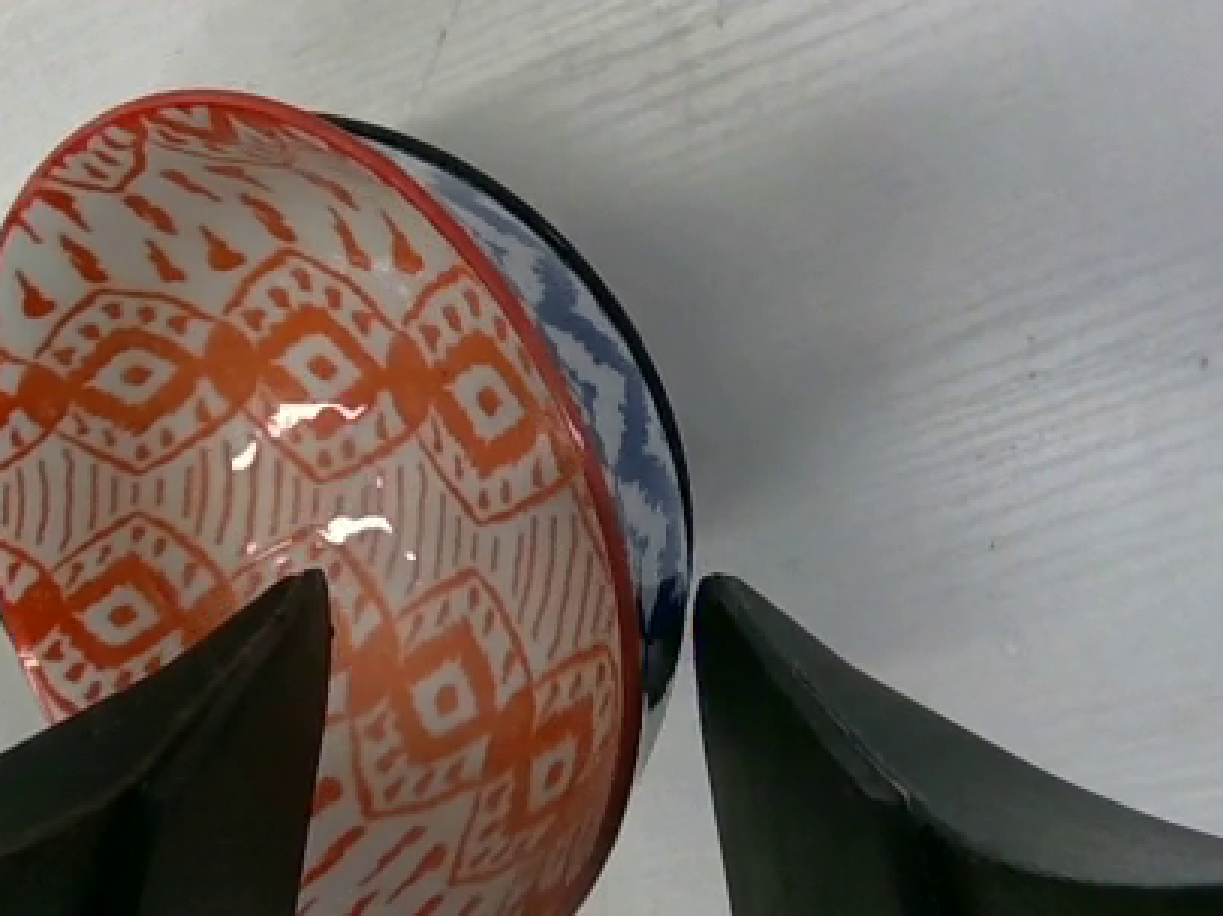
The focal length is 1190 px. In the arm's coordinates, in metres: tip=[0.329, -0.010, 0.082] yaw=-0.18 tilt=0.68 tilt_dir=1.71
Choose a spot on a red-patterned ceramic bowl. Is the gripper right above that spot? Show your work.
Red-patterned ceramic bowl: pixel (251, 366)
Spot straight below the gripper: (563, 532)
Error right in the image ≈ -0.052 m
Error up in the image ≈ 0.022 m
Image right, in the arm's axes = (cos(yaw), sin(yaw)) = (cos(-0.18), sin(-0.18)) = (0.984, -0.179)
Image up, in the arm's axes = (-sin(yaw), cos(yaw)) = (0.179, 0.984)
Move = error right * image right + error up * image up = -0.052 * (0.984, -0.179) + 0.022 * (0.179, 0.984) = (-0.047, 0.031) m
New position = tip + move = (0.329, -0.010) + (-0.047, 0.031) = (0.282, 0.021) m
Distance to move = sqrt((-0.047)^2 + 0.031^2) = 0.056 m
Lined up (within 0.02 m)? 0.056 >= 0.02, so no
